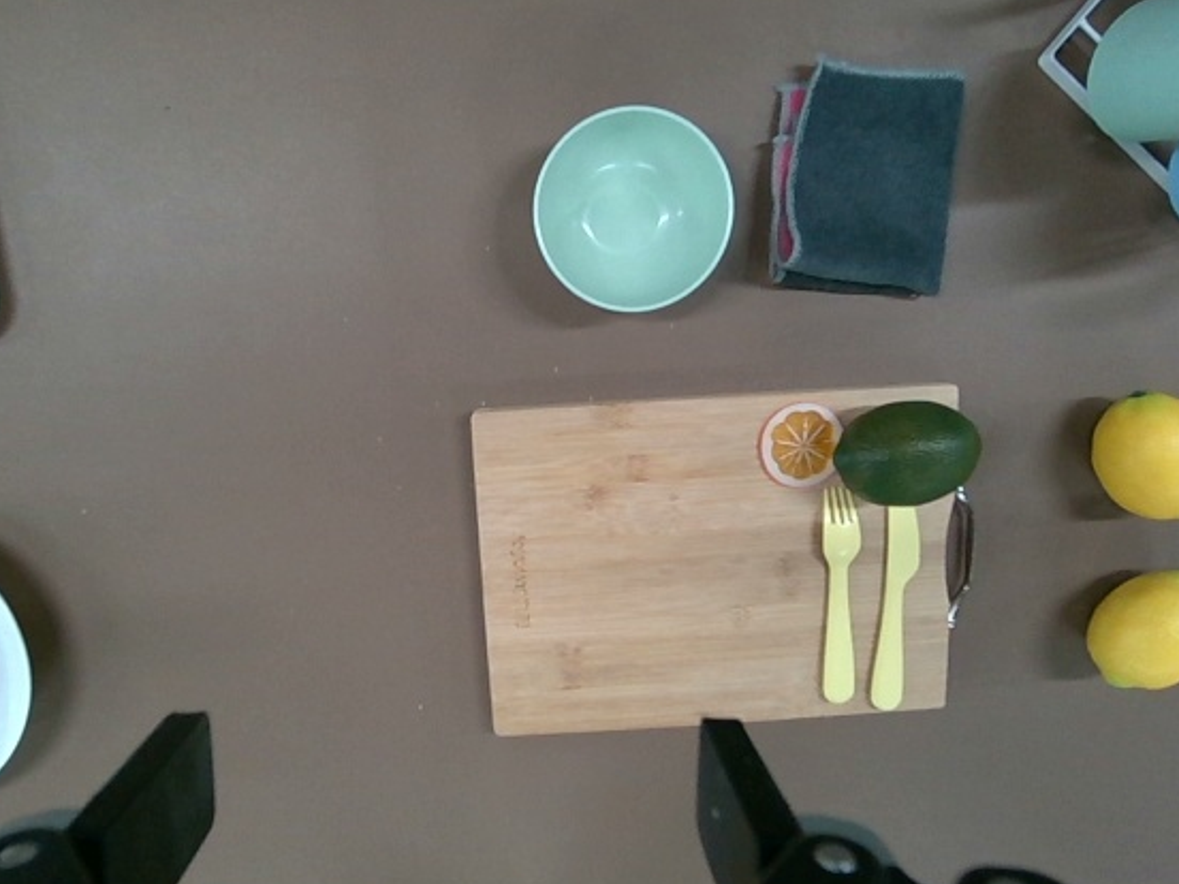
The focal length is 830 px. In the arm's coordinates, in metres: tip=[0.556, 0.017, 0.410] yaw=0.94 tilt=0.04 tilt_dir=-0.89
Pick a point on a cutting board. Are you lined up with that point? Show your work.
Cutting board: pixel (652, 571)
Spot straight below the gripper: (501, 434)
Error right in the picture ≈ 0.104 m
Error up in the picture ≈ -0.098 m
Picture right, in the arm's axes = (cos(yaw), sin(yaw)) = (cos(0.94), sin(0.94)) = (0.590, 0.808)
Picture up, in the arm's axes = (-sin(yaw), cos(yaw)) = (-0.808, 0.590)
Move = error right · picture right + error up · picture up = 0.104 · (0.590, 0.808) + (-0.098) · (-0.808, 0.590) = (0.141, 0.026) m
Goal = tip + move = (0.556, 0.017) + (0.141, 0.026) = (0.697, 0.043) m
Length of the move = √(0.141² + 0.026²) = 0.143 m
Lined up (within 0.02 m)? 0.143 ≥ 0.02, so no
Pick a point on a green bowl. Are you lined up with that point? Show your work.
Green bowl: pixel (633, 208)
Spot straight below the gripper: (501, 434)
Error right in the picture ≈ 0.087 m
Error up in the picture ≈ 0.148 m
Picture right, in the arm's axes = (cos(yaw), sin(yaw)) = (cos(0.94), sin(0.94)) = (0.590, 0.808)
Picture up, in the arm's axes = (-sin(yaw), cos(yaw)) = (-0.808, 0.590)
Move = error right · picture right + error up · picture up = 0.087 · (0.590, 0.808) + 0.148 · (-0.808, 0.590) = (-0.068, 0.158) m
Goal = tip + move = (0.556, 0.017) + (-0.068, 0.158) = (0.488, 0.175) m
Length of the move = √((-0.068)² + 0.158²) = 0.172 m
Lined up (within 0.02 m)? 0.172 ≥ 0.02, so no
